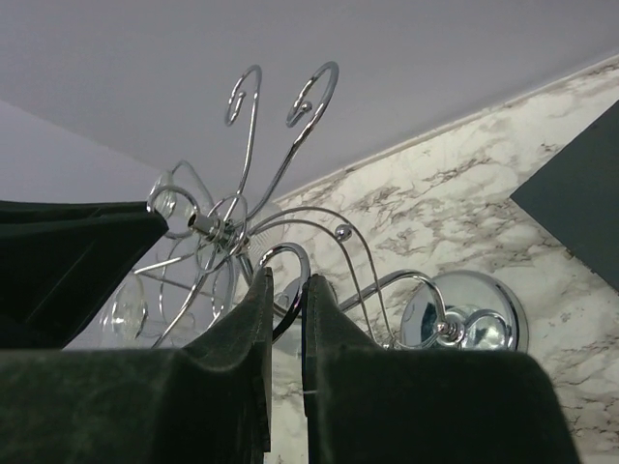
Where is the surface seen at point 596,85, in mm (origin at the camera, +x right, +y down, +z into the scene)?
(323, -170, 426)

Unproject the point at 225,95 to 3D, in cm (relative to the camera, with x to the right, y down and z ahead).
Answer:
(-13.9, -22.5, 60.8)

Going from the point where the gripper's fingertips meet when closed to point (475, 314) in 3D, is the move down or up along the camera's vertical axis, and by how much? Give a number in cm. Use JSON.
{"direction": "down", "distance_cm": 6.7}

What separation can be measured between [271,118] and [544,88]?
15.77 inches

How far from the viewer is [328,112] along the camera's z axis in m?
0.608

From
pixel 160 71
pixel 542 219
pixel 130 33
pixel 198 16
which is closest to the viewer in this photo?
pixel 542 219

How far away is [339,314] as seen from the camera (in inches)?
3.97

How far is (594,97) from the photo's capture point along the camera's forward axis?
423mm

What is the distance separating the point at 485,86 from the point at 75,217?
20.10 inches

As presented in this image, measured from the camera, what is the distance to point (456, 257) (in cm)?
47.6

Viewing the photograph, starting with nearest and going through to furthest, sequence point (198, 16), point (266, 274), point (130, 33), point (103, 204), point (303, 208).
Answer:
point (266, 274), point (103, 204), point (198, 16), point (130, 33), point (303, 208)

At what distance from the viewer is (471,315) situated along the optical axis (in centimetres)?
41.2

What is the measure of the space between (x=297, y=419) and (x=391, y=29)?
55.7 centimetres

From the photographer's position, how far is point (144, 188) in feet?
2.710

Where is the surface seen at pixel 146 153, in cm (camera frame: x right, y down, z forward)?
(-35.4, -17.4, 80.4)

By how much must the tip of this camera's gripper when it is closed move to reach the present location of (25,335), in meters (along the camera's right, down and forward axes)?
(-0.126, 0.027, 0.024)

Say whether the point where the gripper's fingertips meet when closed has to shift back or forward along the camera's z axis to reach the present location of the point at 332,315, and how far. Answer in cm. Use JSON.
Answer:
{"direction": "back", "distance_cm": 4.9}

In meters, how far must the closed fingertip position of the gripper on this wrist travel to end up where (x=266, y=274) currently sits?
0.014

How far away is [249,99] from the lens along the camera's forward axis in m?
0.607

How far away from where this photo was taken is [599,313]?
13.60 inches

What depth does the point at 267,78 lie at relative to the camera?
1.852 ft

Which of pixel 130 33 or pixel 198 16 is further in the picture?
pixel 130 33

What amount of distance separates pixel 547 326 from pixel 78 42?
2.336ft

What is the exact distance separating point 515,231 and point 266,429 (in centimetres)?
42.7

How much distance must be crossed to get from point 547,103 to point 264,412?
1.723 feet

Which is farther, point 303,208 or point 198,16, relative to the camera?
point 303,208

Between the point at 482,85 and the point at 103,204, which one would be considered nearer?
the point at 103,204
